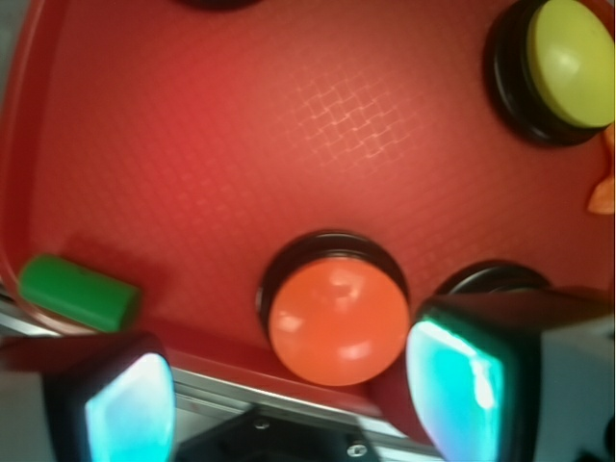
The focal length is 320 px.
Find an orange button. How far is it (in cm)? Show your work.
Location: (339, 315)
Opposite edges: (291, 369), (386, 274)
Size in pixels = √((386 - 291)² + (369 - 274)²) = 134 px
True size ≈ 7.0 cm
Distance = focal length × true size / size in pixels = 320 × 7.0 / 134 = 16.7 cm
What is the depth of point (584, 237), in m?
0.180
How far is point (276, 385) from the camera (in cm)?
18.9
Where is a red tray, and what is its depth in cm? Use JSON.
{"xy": [180, 139], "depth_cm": 17.2}
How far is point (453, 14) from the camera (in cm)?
15.6
